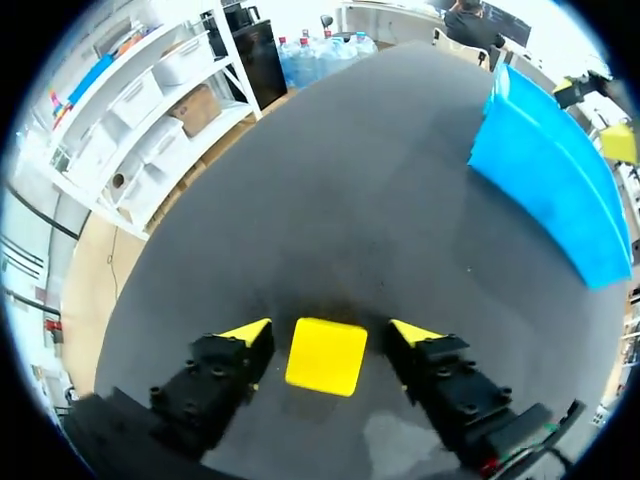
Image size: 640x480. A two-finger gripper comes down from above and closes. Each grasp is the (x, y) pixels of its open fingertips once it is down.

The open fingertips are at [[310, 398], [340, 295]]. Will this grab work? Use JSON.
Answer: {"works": true}

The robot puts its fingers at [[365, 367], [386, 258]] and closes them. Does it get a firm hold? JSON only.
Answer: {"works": false, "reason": "finger_hits_object"}

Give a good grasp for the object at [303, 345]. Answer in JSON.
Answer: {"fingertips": [[280, 339], [378, 358]]}

